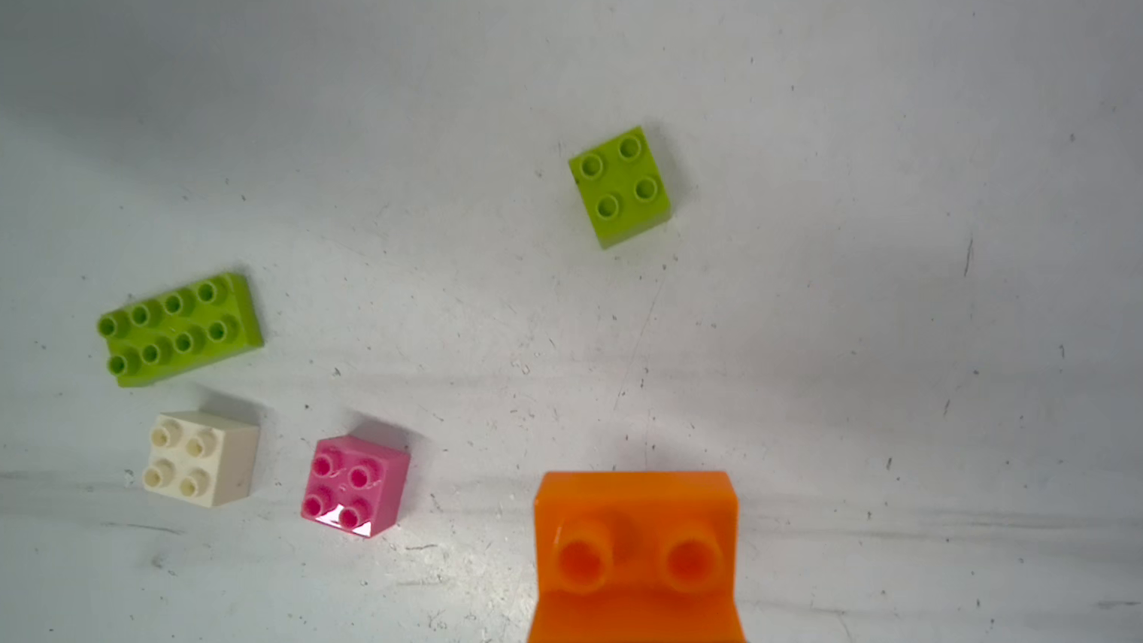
Suppose the pink brick located at (x=360, y=471) leans over sideways onto the orange brick located at (x=635, y=641). Which side of the pink brick located at (x=360, y=471) should be propped, left or right, camera's view?
Right.
If a sensor reports each object's distance from the lens in meters, which reading would be lower, the orange brick located at (x=635, y=641) or the pink brick located at (x=360, y=471)?
The orange brick.
If a radar at the camera scanned the scene, which of the square lime brick located at (x=616, y=171) or the orange brick located at (x=635, y=641) would give the shorter echo delay?
The orange brick.
Turn the picture a quarter turn clockwise: would the pink brick located at (x=360, y=471) be above or below the square lime brick located at (x=616, y=171)?
Above.
